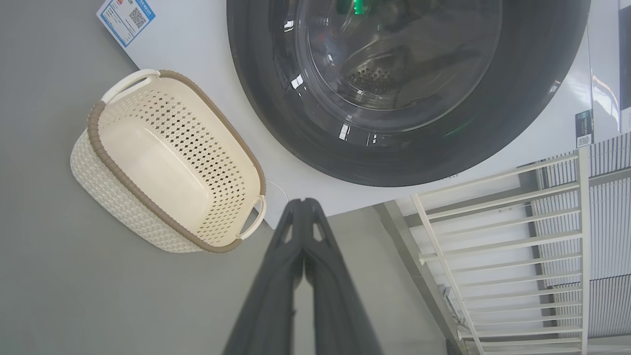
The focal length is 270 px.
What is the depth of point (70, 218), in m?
0.347
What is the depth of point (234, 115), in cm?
49.4
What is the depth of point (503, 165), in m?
0.438
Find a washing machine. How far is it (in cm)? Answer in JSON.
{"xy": [399, 80], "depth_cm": 43.1}
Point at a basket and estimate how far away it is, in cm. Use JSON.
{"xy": [165, 166], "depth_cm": 49.9}
